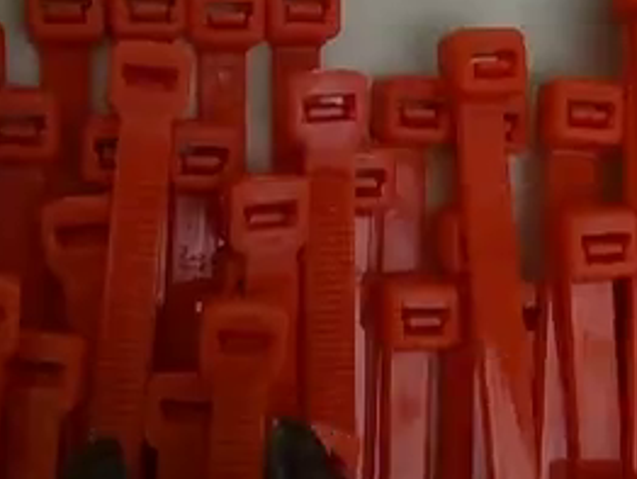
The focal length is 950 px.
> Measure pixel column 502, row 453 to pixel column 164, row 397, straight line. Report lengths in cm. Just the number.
4.0
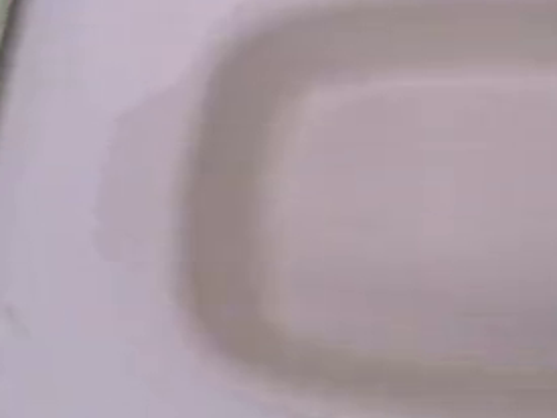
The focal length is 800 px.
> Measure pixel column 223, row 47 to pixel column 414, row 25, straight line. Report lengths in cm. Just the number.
6.6
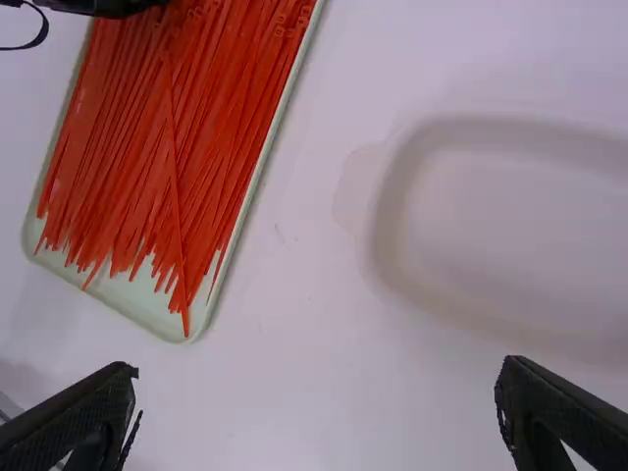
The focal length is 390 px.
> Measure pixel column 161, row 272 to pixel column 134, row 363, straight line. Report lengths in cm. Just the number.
9.3
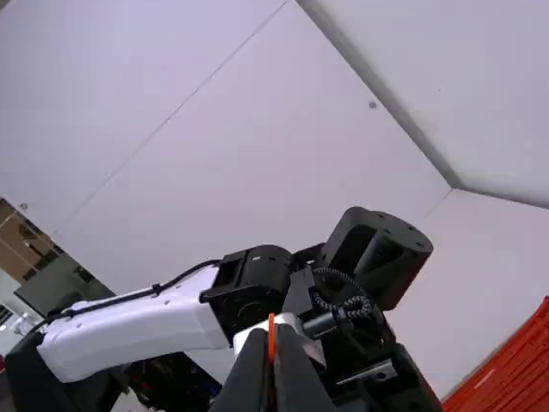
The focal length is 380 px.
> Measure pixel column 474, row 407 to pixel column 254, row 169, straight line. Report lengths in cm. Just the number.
60.3
